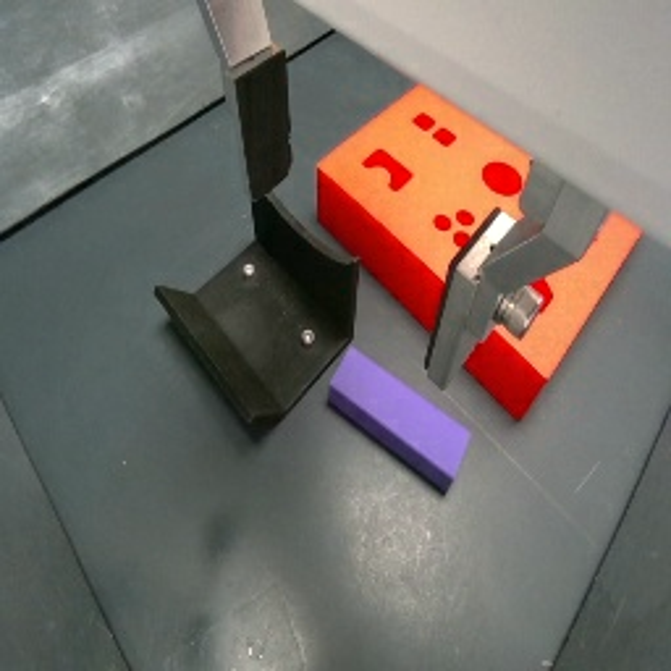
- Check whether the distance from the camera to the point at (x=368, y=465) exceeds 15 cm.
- Yes.
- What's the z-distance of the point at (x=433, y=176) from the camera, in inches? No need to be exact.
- 14 in.
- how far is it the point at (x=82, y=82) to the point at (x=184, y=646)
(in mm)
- 407 mm.
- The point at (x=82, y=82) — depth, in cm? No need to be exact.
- 41 cm.
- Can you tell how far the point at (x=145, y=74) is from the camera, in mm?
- 440 mm.
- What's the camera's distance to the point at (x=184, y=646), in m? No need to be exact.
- 0.24 m.
